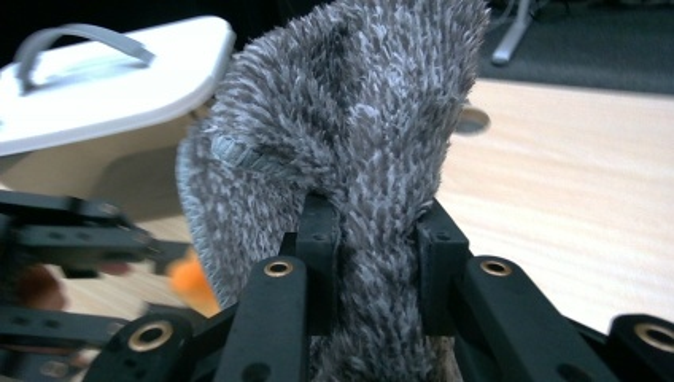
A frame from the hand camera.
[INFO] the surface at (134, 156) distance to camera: 17 in
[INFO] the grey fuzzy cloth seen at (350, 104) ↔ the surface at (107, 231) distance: 6 in
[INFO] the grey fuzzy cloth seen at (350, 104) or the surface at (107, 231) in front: the grey fuzzy cloth seen at (350, 104)
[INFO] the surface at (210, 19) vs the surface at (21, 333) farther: the surface at (210, 19)
